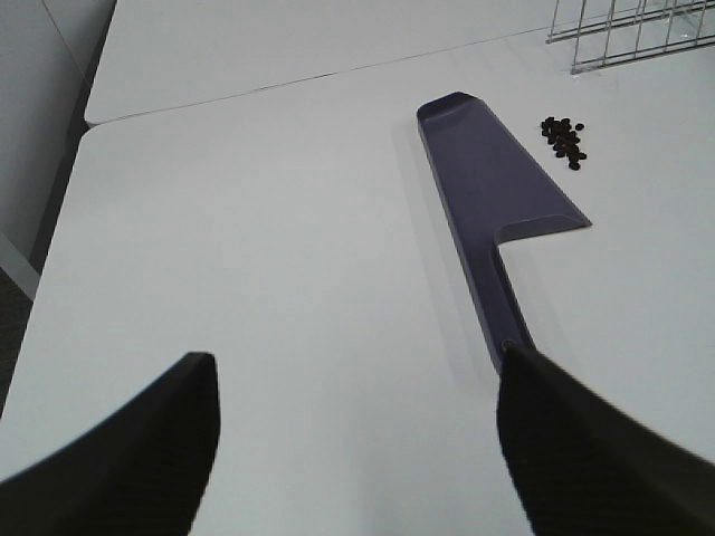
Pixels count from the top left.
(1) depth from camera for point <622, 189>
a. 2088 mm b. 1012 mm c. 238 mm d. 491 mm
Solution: d.
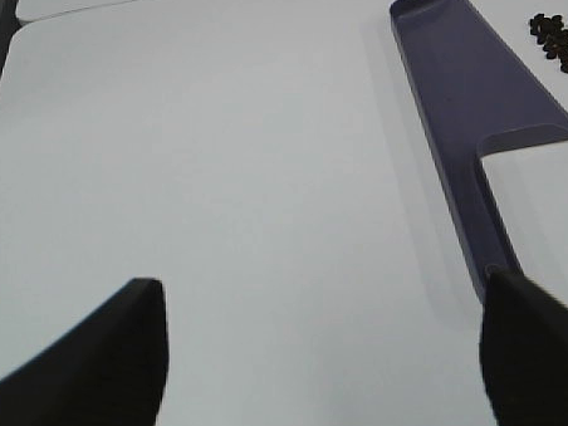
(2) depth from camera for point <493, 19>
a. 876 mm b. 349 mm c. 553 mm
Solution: c.
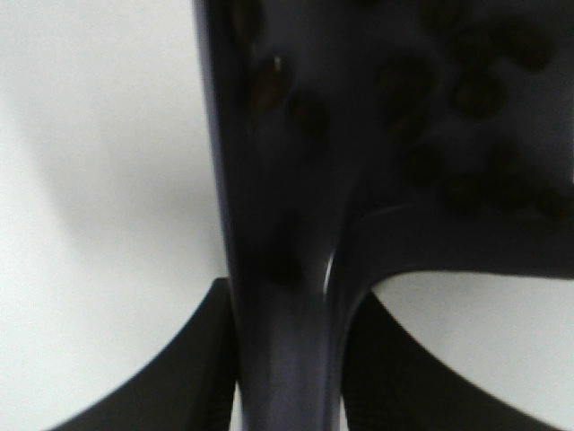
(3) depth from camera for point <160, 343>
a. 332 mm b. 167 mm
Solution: b.
